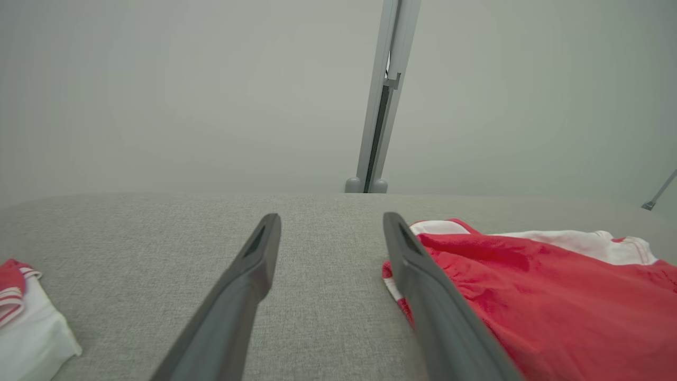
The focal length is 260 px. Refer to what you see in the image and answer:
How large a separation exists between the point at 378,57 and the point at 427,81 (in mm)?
127

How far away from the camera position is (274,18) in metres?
0.496

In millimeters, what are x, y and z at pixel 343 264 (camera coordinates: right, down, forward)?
(4, 56, 239)

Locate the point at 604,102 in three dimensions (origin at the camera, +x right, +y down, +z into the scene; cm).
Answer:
(71.2, -27.3, 65.3)

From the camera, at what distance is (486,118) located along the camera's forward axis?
65.2cm

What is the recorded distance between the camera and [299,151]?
25.62 inches

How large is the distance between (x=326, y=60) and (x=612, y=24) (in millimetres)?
675

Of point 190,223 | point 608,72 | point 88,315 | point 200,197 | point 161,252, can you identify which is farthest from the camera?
point 608,72

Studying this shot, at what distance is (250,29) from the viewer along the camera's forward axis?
499mm

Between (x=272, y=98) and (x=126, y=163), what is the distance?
1.270 feet

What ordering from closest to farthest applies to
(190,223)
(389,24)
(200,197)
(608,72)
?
(190,223) → (200,197) → (389,24) → (608,72)

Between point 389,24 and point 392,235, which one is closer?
point 392,235

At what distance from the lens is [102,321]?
0.169 m

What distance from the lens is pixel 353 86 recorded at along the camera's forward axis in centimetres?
58.5

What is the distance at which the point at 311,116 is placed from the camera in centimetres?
60.8

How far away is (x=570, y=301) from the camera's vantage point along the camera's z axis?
19.4 cm

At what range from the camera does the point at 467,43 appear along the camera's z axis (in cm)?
55.4

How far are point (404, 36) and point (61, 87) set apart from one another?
0.723 metres

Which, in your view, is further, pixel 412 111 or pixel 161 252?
pixel 412 111

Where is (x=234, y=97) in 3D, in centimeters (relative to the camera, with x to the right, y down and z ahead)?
(-23.0, -23.5, 56.1)

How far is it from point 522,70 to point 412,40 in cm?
28.5

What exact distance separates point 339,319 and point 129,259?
190 millimetres

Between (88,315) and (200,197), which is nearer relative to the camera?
(88,315)
